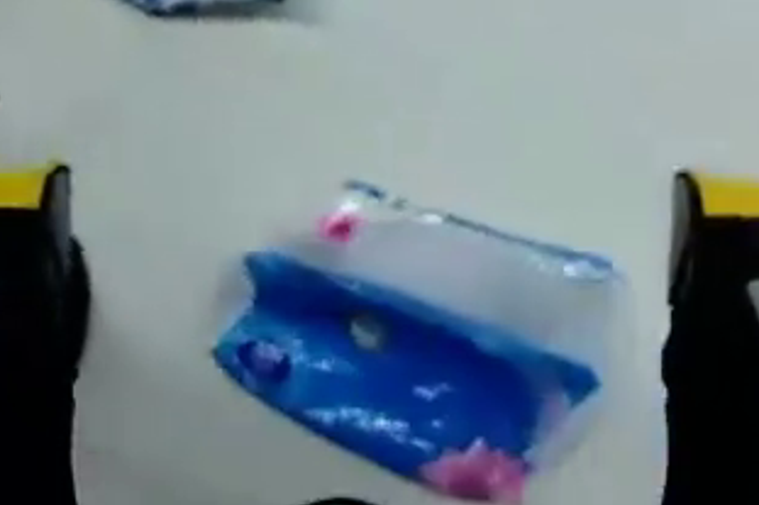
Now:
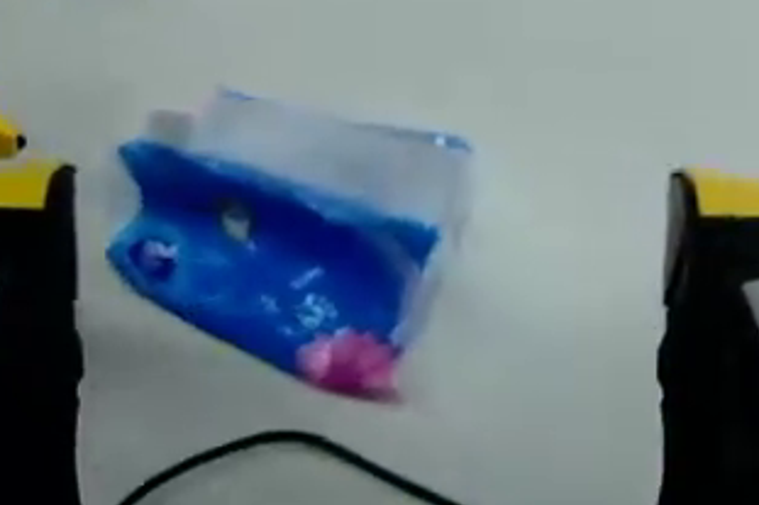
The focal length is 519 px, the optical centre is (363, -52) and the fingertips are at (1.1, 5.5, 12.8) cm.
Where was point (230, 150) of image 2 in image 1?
[371, 271]
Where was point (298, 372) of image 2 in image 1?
[419, 478]
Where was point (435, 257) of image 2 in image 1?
[594, 394]
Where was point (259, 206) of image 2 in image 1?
[396, 322]
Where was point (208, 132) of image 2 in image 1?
[350, 255]
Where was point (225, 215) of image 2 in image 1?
[354, 324]
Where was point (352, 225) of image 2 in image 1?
[506, 358]
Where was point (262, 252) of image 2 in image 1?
[392, 364]
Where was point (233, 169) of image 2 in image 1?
[374, 292]
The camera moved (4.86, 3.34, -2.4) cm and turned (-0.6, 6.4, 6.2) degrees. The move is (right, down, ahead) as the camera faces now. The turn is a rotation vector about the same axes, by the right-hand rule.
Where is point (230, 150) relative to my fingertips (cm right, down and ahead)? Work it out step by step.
Same point in image 1: (371, 271)
Lens distortion: too large to triangulate
Depth ≈ 17.4 cm
Right of the camera ≈ -4.8 cm
Down from the camera ≈ 7.3 cm
Offset = (right, down, depth) − fingertips = (-4.8, 7.3, 17.4) − (1.1, 5.5, 12.8) = (-5.9, 1.8, 4.6) cm
Between the fingers? no
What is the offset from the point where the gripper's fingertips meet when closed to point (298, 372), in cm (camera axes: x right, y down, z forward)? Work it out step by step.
Same point in image 1: (419, 478)
Lens distortion: too large to triangulate
Depth ≈ 13.3 cm
Right of the camera ≈ -2.2 cm
Down from the camera ≈ 14.6 cm
Offset = (right, down, depth) − fingertips = (-2.2, 14.6, 13.3) − (1.1, 5.5, 12.8) = (-3.3, 9.1, 0.5) cm
Between the fingers? no
